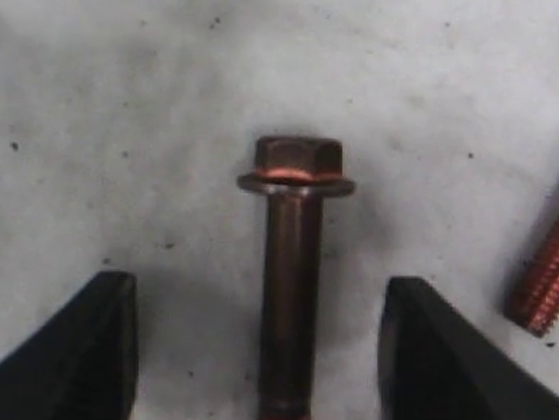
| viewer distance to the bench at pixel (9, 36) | 5 inches. |
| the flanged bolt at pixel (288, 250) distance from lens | 5 inches. |
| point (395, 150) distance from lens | 5 inches. |
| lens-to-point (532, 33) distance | 5 inches. |
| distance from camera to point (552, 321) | 5 inches. |
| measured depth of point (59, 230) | 5 inches. |
